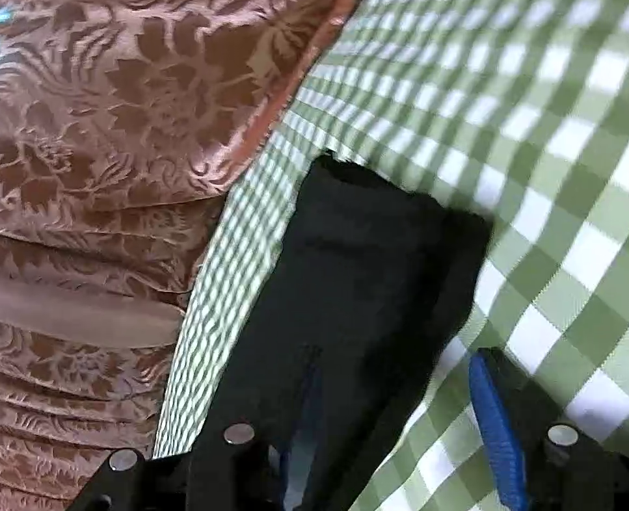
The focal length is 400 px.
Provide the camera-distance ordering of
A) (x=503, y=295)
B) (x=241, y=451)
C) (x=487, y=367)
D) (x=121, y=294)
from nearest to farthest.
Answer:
(x=241, y=451)
(x=487, y=367)
(x=503, y=295)
(x=121, y=294)

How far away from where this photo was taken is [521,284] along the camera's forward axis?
0.118m

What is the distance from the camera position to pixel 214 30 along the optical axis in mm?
358

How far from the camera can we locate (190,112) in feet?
1.436

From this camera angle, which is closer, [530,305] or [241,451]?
[241,451]

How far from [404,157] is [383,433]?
0.141 meters

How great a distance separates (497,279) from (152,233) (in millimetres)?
537

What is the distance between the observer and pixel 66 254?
1.710ft

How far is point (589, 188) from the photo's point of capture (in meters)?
0.101

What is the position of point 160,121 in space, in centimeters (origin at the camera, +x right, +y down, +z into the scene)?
(-18.9, -15.7, 43.6)

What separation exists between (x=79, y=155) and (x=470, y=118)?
1.590ft

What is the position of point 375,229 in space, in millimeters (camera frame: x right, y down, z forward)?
(26, -11, 171)

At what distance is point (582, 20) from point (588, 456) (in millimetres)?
159

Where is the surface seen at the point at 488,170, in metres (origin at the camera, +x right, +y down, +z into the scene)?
(0.068, -0.035, 0.146)

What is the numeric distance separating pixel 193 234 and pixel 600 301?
584mm

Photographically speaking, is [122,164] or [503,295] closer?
[503,295]

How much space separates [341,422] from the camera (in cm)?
15.6

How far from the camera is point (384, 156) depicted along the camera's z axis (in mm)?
227

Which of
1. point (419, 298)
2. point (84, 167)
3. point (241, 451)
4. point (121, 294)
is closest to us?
point (241, 451)

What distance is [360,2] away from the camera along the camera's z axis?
0.345 meters

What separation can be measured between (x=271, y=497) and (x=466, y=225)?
11.2cm

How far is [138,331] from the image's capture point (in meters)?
0.628

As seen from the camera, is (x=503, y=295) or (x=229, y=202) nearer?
(x=503, y=295)
